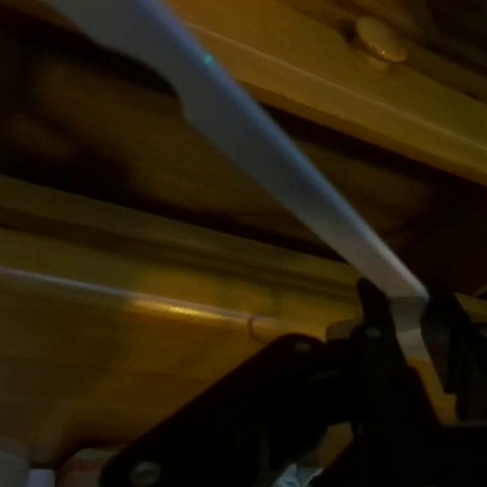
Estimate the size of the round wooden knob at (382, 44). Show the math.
Physical span ≈ 4.2 cm
Edge pixels: (356, 22), (402, 61)
Span in the image = √((402 − 356)² + (61 − 22)²) = 60 px
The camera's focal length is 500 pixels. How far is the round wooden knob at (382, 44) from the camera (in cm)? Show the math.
Distance from the camera = focal length × physical span ÷ span in the image = 500 × 4.2 ÷ 60 = 35.0 cm
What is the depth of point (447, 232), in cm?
57.7
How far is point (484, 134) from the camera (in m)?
0.387
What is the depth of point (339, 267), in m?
0.429
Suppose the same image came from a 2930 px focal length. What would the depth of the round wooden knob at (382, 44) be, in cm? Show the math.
Distance from the camera = focal length × physical span ÷ span in the image = 2930 × 4.2 ÷ 60 = 205.1 cm
